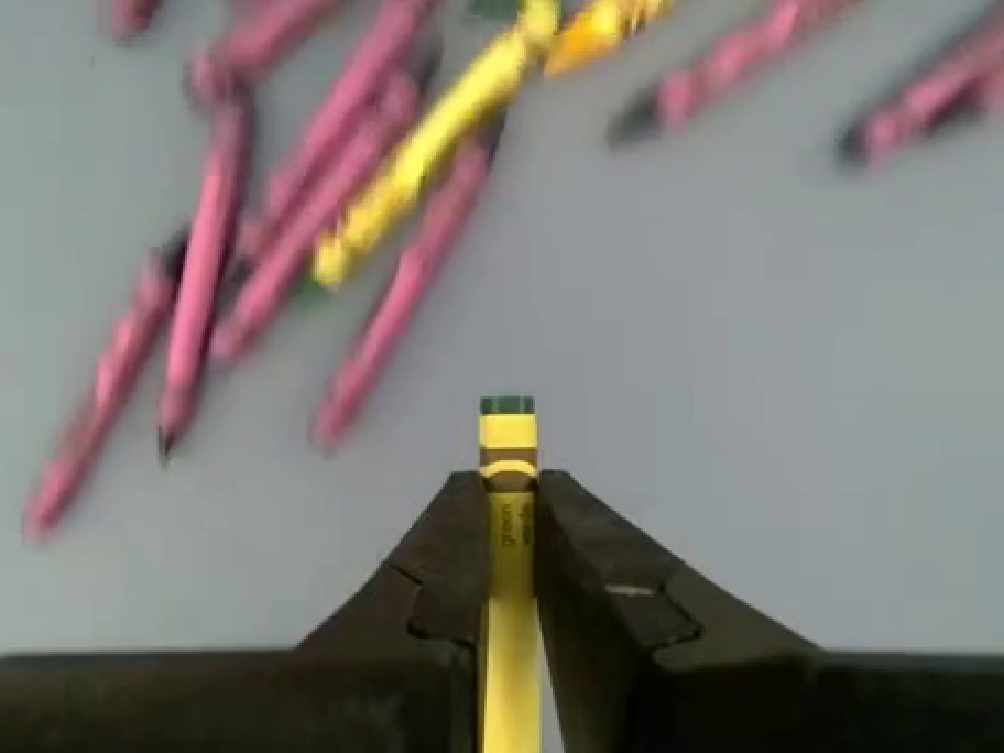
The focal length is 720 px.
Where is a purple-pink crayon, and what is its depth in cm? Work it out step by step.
Location: (382, 131)
Endpoints: (215, 358), (434, 50)
Apparent size = sqrt((434 - 215)^2 + (358 - 50)^2) = 378 px
True size: about 9.0 cm
Distance = focal length * true size / apparent size = 720 * 9.0 / 378 = 17.1 cm
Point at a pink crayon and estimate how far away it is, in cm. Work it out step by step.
Location: (454, 199)
Endpoints: (320, 445), (496, 122)
Apparent size = sqrt((496 - 320)^2 + (445 - 122)^2) = 368 px
True size: about 9.1 cm
Distance = focal length * true size / apparent size = 720 * 9.1 / 368 = 17.8 cm
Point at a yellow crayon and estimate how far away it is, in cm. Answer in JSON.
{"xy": [595, 31], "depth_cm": 15.7}
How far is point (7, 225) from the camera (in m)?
0.176
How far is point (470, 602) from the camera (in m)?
0.067
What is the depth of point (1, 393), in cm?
18.7
